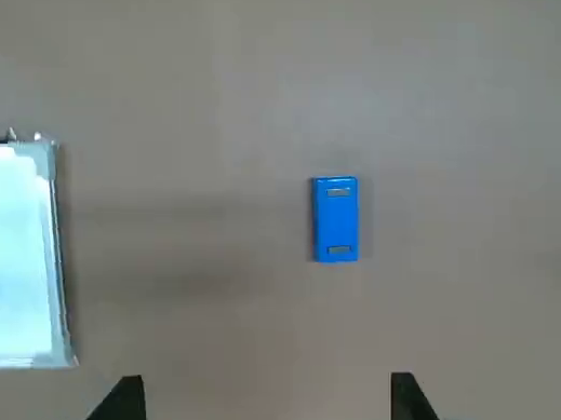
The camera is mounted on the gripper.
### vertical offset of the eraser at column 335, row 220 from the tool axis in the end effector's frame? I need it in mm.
up: 23

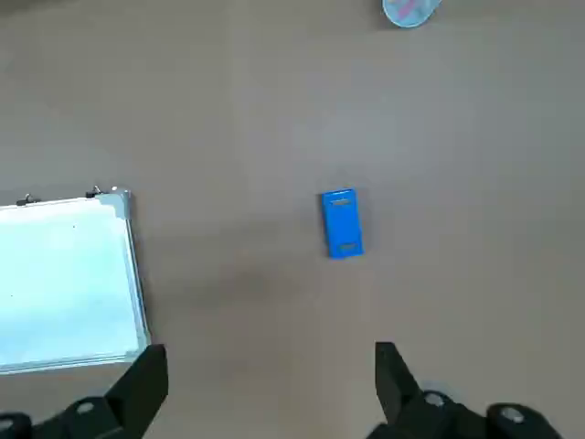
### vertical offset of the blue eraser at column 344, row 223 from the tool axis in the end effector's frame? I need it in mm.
up: 3

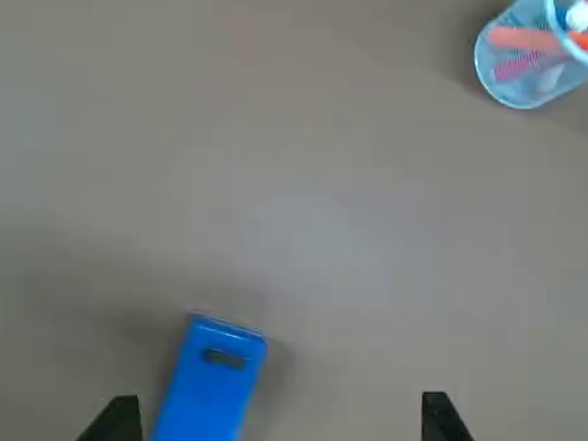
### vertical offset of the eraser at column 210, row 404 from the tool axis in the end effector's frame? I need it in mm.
down: 79

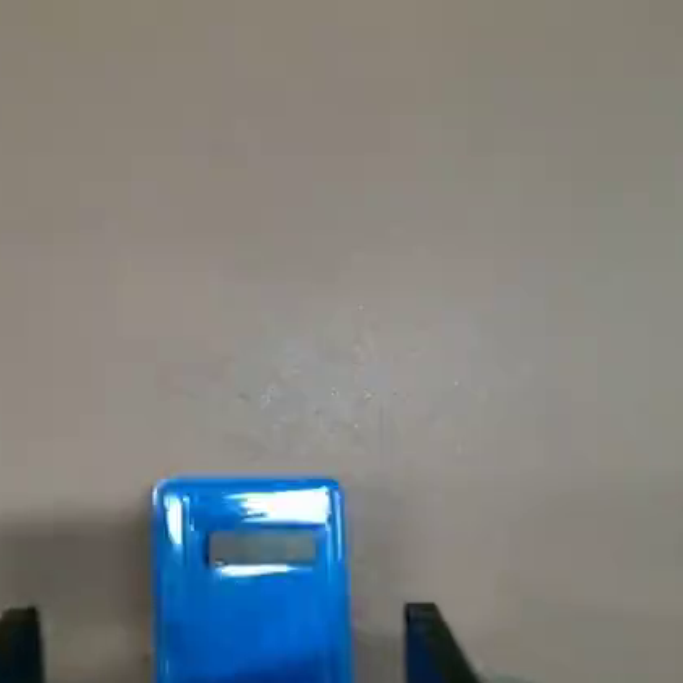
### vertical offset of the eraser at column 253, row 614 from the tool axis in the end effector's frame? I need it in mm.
down: 4

